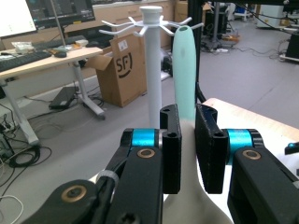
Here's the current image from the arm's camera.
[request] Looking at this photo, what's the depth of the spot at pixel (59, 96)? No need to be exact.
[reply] 234 centimetres
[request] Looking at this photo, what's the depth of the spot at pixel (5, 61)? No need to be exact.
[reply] 145 centimetres
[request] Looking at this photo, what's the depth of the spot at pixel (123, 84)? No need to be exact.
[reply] 205 centimetres
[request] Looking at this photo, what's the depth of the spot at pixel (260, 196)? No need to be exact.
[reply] 5 centimetres
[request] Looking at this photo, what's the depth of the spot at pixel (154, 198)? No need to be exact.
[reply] 5 centimetres
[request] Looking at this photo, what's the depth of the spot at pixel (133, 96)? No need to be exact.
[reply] 222 centimetres
